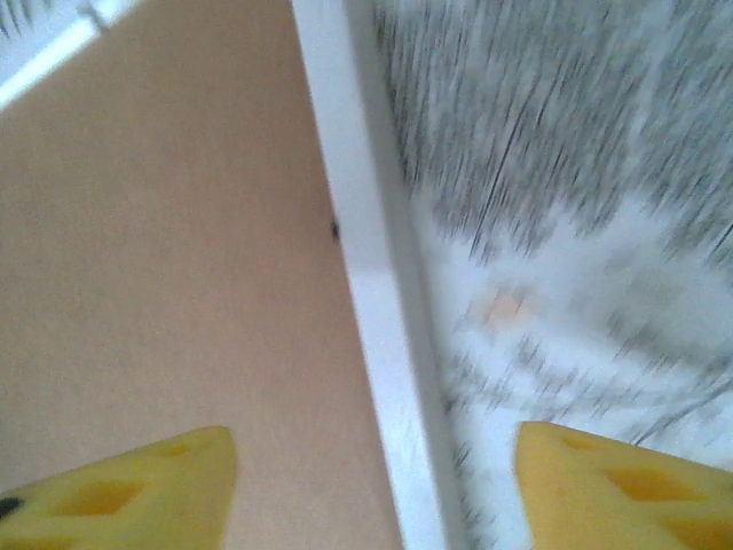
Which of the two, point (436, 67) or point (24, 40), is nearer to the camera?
point (436, 67)

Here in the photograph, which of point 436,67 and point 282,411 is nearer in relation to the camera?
point 436,67

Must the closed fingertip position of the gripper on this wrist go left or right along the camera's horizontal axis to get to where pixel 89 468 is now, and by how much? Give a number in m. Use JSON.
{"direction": "left", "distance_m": 0.047}

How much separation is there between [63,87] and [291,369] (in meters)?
0.172

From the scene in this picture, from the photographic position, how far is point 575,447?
0.078 meters

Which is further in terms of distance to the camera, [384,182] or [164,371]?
[164,371]

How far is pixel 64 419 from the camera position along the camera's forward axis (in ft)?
0.965

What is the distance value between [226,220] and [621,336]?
13.5 centimetres

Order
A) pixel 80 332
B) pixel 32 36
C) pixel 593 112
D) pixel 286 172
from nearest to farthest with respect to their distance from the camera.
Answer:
pixel 593 112
pixel 286 172
pixel 32 36
pixel 80 332

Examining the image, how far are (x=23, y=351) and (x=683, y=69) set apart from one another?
382mm

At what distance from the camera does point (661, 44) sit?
0.297ft

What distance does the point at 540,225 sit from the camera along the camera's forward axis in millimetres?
111

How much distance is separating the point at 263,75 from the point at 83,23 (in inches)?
4.20

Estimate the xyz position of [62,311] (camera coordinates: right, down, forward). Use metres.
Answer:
(-0.180, 0.021, 0.259)

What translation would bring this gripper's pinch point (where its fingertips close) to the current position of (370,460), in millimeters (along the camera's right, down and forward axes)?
(-1, 32, 69)

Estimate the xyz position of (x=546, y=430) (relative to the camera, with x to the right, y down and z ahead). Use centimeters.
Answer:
(3.3, 2.9, 8.4)

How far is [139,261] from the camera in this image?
20.6 cm

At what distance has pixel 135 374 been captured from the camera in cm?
23.1

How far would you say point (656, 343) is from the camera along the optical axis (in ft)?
0.338

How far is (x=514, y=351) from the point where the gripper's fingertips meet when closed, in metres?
0.050

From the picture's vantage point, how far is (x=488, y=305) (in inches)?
4.82

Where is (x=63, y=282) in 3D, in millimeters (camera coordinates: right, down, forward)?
(-173, 4, 250)

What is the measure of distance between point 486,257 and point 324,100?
0.061 metres

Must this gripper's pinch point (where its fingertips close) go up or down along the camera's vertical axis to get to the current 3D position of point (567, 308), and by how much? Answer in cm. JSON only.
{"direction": "up", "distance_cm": 2.7}

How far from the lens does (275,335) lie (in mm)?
169

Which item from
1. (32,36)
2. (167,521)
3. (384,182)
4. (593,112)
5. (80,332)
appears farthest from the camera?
(80,332)

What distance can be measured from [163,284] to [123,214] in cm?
3.8
